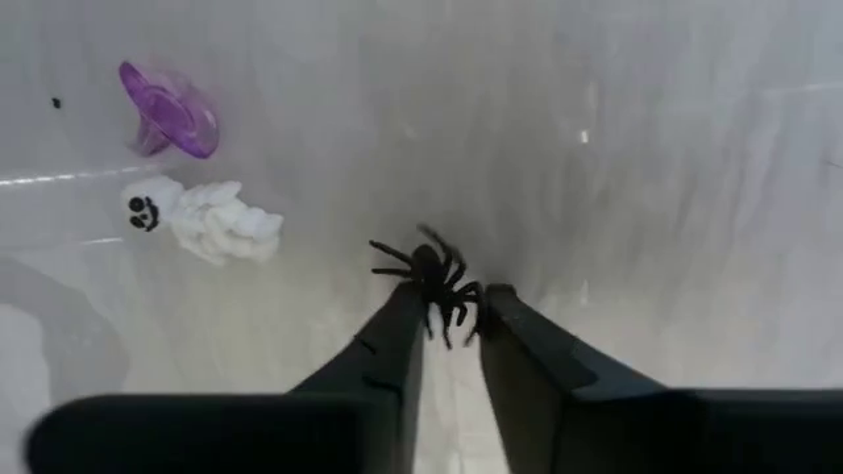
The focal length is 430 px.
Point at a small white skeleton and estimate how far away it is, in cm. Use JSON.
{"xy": [220, 228], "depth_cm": 8.1}
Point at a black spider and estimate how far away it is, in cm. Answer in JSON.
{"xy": [428, 271], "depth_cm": 8.6}
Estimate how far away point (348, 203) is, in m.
0.078
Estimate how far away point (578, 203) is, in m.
0.074
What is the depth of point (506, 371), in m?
0.084
